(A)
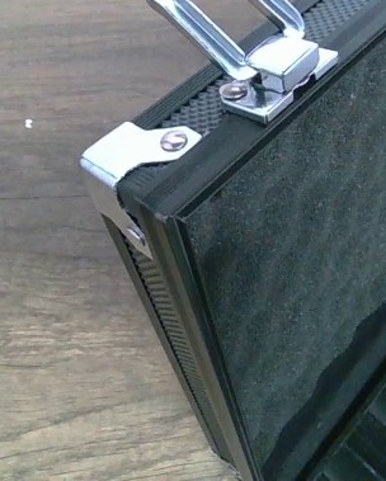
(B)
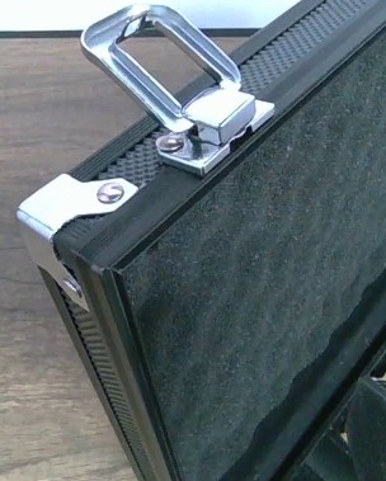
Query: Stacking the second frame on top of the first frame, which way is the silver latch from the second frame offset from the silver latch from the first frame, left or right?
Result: left
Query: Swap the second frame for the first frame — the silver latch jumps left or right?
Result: right
